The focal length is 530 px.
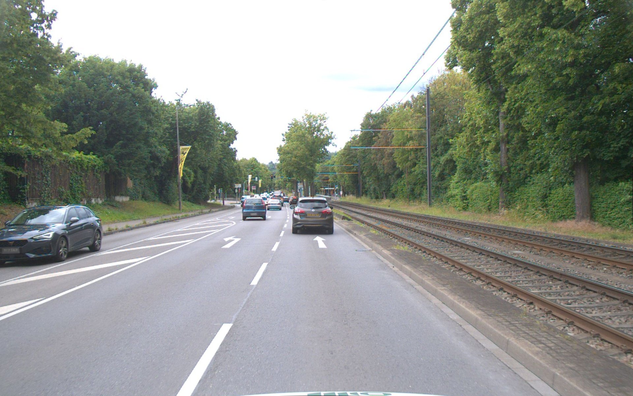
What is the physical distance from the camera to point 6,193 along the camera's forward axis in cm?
2824

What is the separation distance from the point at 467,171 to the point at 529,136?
1623 cm

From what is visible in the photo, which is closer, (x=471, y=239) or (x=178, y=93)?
(x=471, y=239)

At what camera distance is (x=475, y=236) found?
69.0 ft

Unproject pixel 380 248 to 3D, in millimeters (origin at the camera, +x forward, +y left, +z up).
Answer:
(14860, -1654, -1429)

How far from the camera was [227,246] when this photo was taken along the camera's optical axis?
1694 centimetres

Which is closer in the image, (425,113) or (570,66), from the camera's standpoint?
(570,66)

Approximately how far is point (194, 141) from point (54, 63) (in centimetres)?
3751

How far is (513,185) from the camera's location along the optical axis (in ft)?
96.7

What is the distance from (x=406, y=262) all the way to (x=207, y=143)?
166 feet

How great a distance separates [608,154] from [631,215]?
2.39m

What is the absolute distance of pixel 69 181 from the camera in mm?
34232

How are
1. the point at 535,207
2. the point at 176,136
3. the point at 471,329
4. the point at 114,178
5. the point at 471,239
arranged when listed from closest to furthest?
the point at 471,329 < the point at 471,239 < the point at 535,207 < the point at 114,178 < the point at 176,136

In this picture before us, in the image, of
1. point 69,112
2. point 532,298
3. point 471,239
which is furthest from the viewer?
point 69,112

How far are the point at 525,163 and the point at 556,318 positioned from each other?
77.9 ft

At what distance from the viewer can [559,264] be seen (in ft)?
40.8

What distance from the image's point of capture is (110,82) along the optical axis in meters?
43.7

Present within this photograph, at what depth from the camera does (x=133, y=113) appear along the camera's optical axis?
1690 inches

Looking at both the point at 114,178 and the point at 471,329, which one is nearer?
the point at 471,329

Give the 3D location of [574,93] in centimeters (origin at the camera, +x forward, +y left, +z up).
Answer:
(2137, -1014, 386)

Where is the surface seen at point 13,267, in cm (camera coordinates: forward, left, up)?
(1333, 772, -173)

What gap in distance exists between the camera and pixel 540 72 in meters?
22.3

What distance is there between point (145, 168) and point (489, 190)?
2867cm
